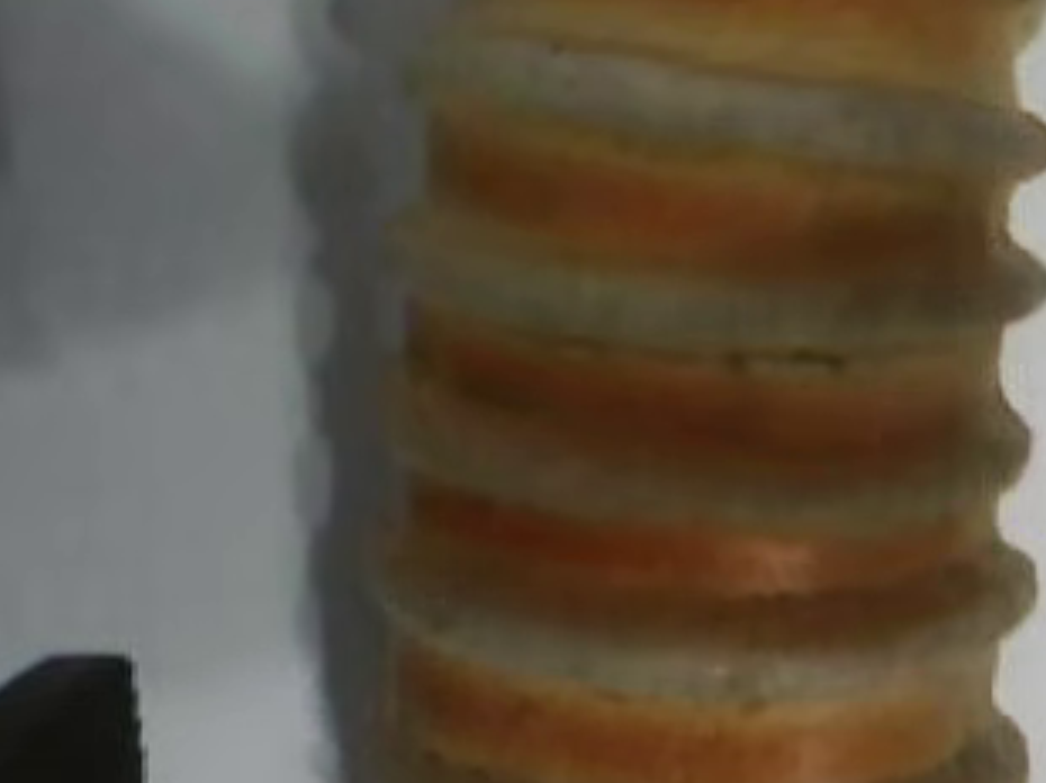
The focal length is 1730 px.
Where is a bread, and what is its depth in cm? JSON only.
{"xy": [703, 592], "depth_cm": 12.1}
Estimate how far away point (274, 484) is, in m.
0.159
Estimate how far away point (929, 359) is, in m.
0.124
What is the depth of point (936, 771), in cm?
12.7
